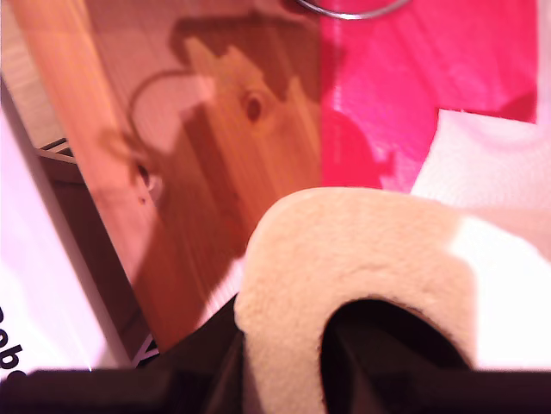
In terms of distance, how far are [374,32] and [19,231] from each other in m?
0.31

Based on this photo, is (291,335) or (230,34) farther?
(230,34)

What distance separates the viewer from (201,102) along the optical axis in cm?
30.0

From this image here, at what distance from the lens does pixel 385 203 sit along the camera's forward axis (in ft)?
0.29

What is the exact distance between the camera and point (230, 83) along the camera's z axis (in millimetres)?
299

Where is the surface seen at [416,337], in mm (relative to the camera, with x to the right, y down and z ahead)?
(32, 30, 93)

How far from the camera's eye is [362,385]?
0.256 feet

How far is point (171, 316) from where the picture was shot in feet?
1.04

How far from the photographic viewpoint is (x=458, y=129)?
293mm

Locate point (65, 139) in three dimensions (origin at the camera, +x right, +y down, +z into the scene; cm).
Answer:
(-16.8, -5.4, 30.6)

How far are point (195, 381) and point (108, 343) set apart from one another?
27.6cm

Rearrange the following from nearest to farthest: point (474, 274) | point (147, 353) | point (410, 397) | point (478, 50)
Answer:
point (410, 397) < point (474, 274) < point (478, 50) < point (147, 353)

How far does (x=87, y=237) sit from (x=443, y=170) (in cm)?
28.2

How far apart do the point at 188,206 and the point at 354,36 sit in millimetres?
181

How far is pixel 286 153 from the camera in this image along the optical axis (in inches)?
11.89

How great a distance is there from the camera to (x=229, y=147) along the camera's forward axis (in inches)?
11.92

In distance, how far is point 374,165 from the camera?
299mm

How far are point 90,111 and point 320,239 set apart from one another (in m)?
0.28

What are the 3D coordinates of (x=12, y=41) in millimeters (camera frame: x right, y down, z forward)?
(-208, -129, 300)

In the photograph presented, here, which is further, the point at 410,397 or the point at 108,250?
the point at 108,250

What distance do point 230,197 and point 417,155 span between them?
0.15 metres

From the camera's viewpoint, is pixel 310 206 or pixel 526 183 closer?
pixel 310 206

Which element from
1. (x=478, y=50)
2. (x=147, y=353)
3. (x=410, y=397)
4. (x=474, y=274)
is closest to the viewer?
(x=410, y=397)
